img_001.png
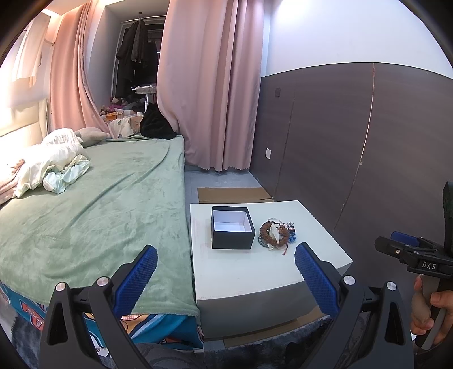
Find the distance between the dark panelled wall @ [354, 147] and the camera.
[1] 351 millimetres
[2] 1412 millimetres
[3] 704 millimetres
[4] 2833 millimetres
3
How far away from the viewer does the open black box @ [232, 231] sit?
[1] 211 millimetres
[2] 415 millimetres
2
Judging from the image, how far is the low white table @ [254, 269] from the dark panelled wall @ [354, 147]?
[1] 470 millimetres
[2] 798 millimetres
2
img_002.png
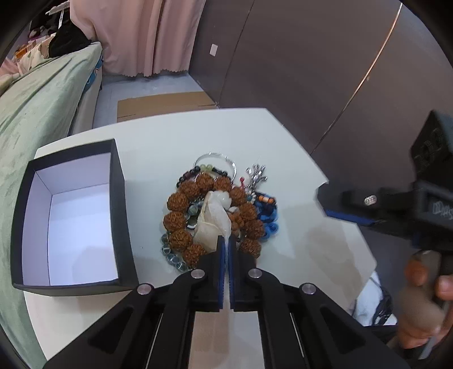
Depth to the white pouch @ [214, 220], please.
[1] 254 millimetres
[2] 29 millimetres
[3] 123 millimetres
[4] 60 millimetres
3
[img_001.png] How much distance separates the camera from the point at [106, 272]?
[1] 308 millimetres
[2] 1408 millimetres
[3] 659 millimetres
1
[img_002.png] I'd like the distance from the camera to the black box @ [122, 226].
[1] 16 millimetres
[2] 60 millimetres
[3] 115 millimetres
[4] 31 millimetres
3
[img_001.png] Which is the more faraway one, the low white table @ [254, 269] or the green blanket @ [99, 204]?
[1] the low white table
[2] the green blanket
2
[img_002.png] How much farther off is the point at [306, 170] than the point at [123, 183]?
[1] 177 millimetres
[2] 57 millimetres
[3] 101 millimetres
3
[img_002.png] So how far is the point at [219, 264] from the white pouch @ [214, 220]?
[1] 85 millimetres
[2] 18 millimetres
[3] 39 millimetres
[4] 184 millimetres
3
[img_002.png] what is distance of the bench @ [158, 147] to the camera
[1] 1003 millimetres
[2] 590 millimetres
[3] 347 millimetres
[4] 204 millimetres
4
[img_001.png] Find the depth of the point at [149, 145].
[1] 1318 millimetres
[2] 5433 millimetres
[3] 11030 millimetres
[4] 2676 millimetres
1
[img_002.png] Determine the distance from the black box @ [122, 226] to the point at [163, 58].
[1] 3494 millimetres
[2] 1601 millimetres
2
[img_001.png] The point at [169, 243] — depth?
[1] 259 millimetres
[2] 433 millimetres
2
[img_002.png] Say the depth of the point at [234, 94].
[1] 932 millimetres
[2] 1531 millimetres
1
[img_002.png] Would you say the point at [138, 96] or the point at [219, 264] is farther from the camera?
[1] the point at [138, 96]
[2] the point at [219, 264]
1
